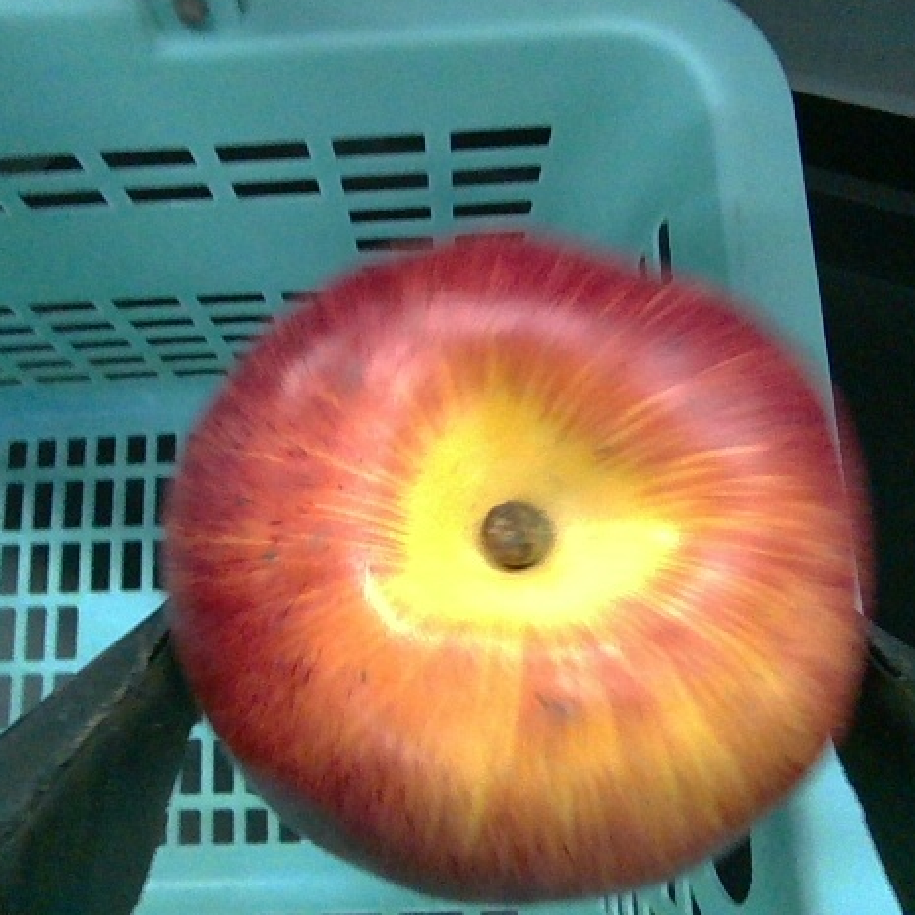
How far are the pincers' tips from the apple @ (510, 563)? 2.9 cm.
